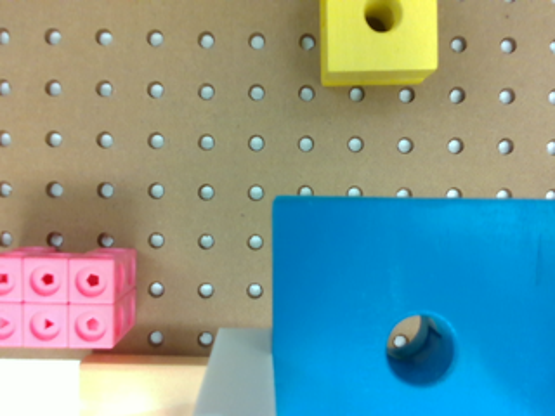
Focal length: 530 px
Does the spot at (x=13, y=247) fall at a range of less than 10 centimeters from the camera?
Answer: no
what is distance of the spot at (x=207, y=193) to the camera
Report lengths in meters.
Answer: 0.272 meters
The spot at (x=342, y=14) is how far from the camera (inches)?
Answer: 9.3 inches
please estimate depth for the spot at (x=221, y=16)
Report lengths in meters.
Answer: 0.266 meters
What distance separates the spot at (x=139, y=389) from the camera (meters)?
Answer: 0.260 meters
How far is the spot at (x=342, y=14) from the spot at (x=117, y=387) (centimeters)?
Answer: 20.4 centimeters
